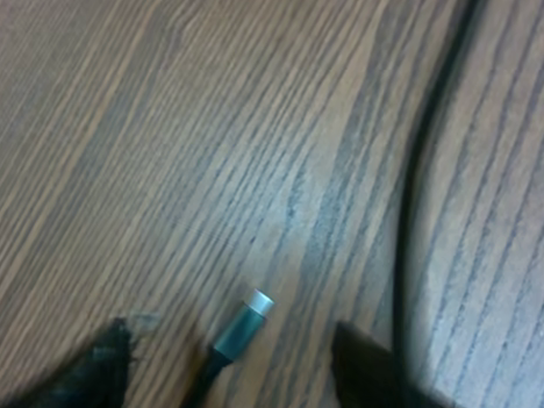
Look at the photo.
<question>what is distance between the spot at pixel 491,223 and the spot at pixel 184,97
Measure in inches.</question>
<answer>5.4 in.</answer>
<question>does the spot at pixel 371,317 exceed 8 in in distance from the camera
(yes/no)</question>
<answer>No.</answer>
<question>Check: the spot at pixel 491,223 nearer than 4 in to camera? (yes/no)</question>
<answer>No.</answer>
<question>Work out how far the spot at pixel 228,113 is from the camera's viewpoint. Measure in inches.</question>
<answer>6.7 in.</answer>
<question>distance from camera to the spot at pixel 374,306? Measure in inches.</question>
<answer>5.8 in.</answer>
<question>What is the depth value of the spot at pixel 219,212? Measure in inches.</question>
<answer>6.3 in.</answer>
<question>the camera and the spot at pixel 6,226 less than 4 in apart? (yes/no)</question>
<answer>No.</answer>
